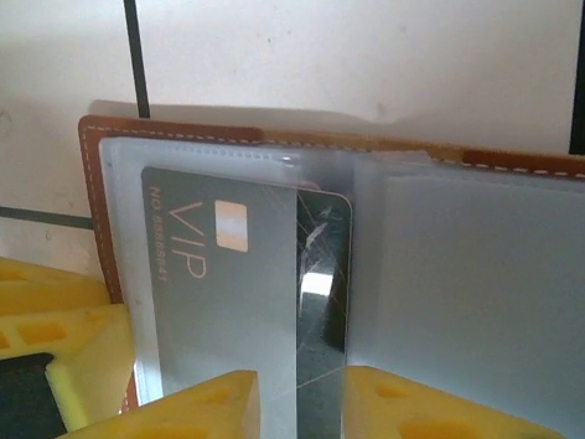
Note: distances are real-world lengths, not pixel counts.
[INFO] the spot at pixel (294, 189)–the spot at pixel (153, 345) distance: 2.6 inches.
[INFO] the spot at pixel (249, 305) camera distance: 4.5 inches.
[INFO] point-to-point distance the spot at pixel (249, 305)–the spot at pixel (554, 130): 2.8 inches.
